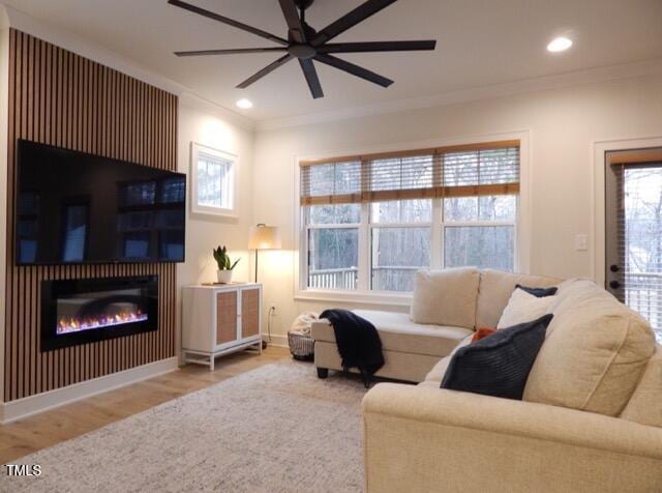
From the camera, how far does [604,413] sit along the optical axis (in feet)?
3.83

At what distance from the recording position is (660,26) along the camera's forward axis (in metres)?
2.84

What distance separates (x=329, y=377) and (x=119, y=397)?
1680 mm

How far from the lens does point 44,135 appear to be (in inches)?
115

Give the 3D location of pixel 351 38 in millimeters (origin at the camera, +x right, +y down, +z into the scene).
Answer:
(151, -1551, 3100)

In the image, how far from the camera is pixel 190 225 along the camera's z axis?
4.21 meters

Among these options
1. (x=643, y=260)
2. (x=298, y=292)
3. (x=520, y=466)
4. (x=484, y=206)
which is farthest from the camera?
(x=298, y=292)

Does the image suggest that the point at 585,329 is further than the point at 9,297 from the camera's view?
No

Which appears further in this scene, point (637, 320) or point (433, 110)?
point (433, 110)

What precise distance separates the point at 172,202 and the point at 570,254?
12.0ft

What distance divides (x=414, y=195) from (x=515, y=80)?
1.38 meters

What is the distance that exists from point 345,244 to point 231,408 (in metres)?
2.32

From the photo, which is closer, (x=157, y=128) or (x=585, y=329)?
(x=585, y=329)

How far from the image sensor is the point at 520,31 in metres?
2.92

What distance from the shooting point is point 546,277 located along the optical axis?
11.2 ft

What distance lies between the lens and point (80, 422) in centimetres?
272

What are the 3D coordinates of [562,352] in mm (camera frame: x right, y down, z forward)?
(695, 319, 1246)

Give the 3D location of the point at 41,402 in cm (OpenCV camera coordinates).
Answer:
(-202, 109, 289)

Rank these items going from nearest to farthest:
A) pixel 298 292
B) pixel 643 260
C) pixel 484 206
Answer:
pixel 643 260 → pixel 484 206 → pixel 298 292

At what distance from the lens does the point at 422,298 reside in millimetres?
3668

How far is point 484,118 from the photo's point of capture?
3990 millimetres

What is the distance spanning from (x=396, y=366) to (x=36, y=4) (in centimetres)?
355

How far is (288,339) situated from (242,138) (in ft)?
7.96
